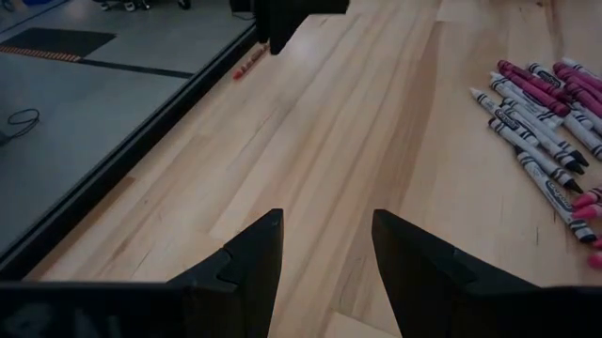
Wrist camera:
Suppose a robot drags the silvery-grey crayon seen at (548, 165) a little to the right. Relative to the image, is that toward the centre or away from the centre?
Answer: away from the centre
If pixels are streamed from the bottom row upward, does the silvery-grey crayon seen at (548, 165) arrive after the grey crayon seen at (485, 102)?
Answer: no
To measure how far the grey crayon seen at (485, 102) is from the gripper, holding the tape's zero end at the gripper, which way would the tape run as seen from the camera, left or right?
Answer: right
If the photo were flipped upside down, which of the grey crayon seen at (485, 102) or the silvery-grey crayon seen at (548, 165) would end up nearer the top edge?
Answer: the silvery-grey crayon
